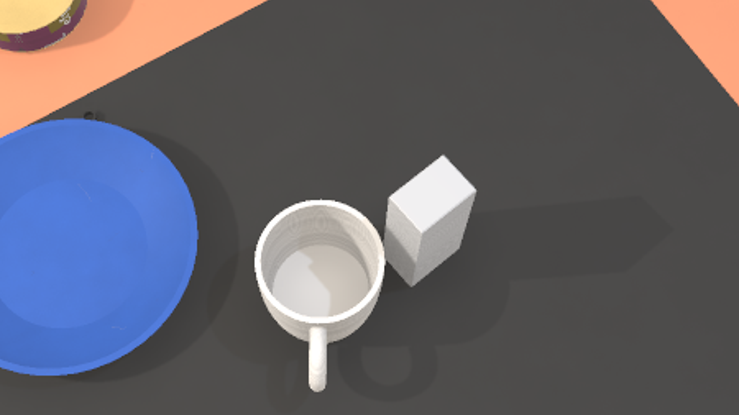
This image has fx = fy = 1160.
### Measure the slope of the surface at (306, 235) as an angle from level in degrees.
84 deg

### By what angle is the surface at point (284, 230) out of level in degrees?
88 deg

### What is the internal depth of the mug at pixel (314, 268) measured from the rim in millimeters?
61 mm

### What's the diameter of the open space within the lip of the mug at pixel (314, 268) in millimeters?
70 mm

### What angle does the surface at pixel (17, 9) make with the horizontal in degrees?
0 deg

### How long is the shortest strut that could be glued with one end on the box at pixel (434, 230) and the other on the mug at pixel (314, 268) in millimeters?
8 mm

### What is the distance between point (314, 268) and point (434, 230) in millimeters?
112 mm

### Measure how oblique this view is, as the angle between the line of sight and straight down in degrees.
21 deg

